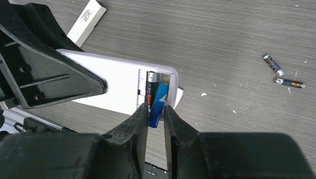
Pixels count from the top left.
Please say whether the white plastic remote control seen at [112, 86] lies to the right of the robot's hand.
No
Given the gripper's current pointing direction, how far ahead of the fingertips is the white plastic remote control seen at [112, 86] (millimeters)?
Close to 19 mm.
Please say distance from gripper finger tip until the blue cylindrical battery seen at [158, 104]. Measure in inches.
Close to 0.2 in.
